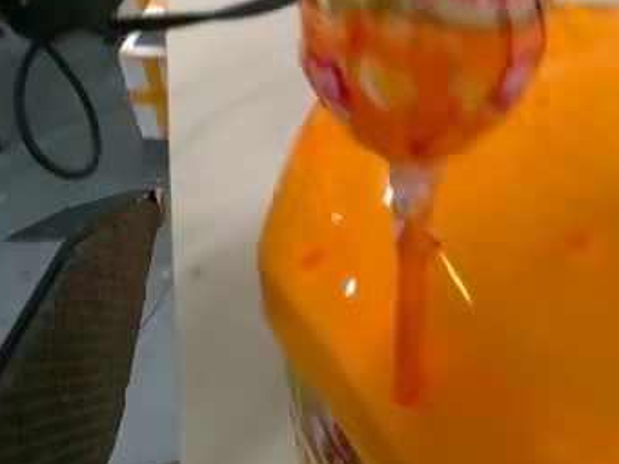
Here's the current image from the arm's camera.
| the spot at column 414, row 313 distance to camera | 111 millimetres |
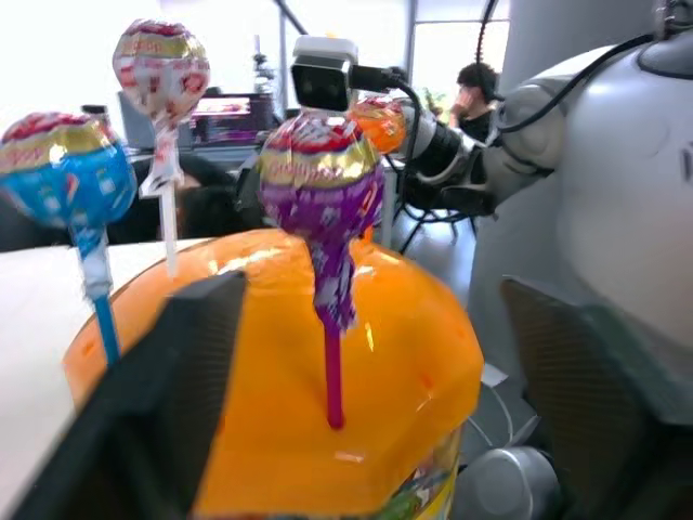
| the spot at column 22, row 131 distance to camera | 139 millimetres |
